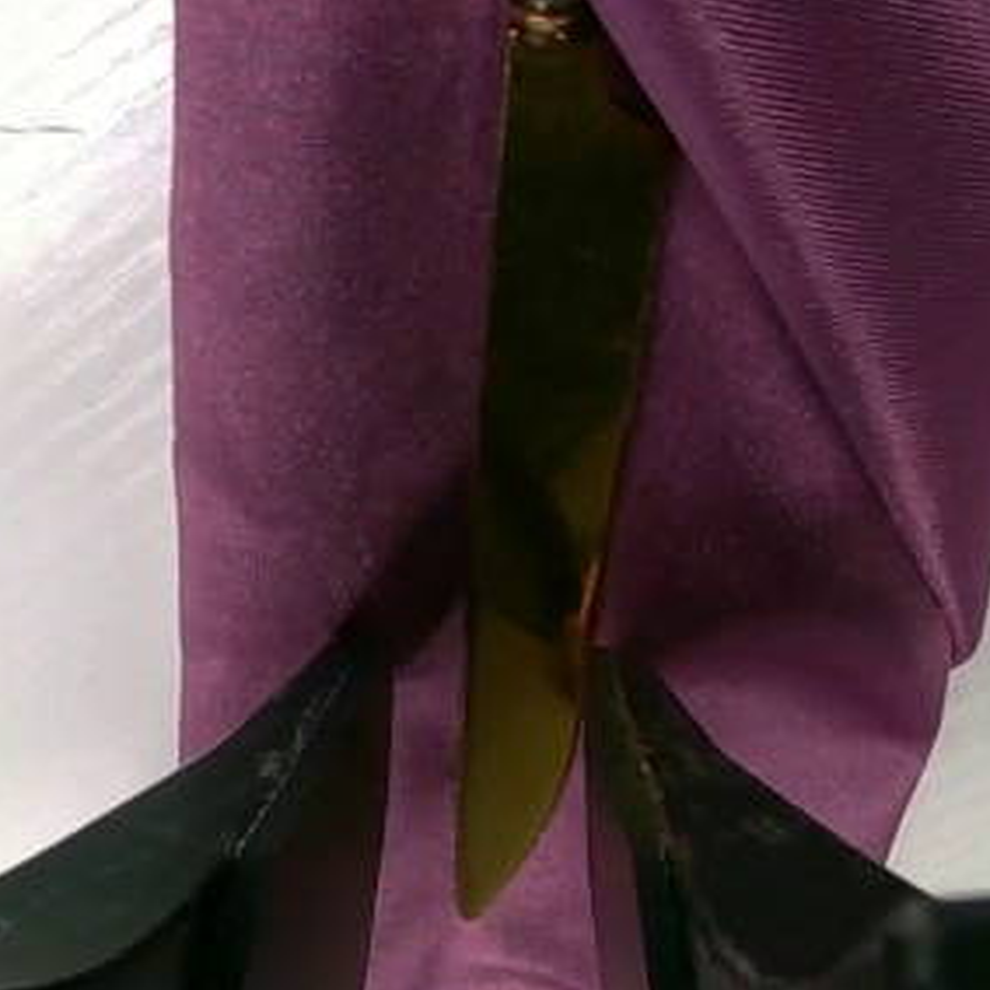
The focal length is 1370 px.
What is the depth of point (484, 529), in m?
0.156
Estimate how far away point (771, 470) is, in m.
0.145
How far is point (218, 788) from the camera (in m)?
0.099
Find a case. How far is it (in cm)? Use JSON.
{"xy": [841, 183], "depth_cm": 11.9}
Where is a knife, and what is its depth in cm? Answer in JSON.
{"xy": [561, 358], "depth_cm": 14.3}
